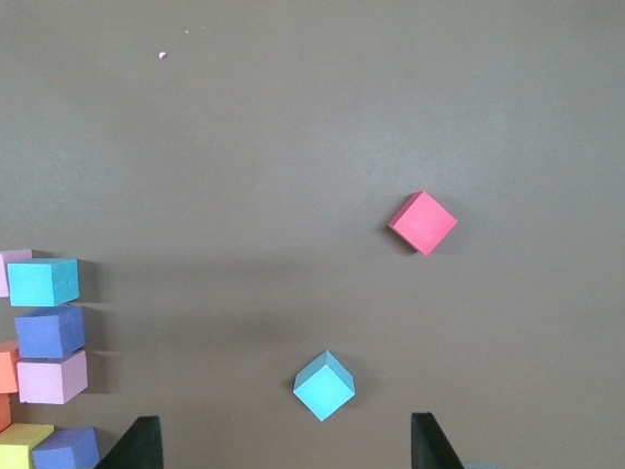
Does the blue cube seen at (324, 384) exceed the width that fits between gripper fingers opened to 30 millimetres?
Yep.
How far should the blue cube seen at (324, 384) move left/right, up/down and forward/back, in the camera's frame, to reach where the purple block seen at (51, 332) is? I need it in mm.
Left: 371 millimetres, up: 70 millimetres, back: 1 millimetre.
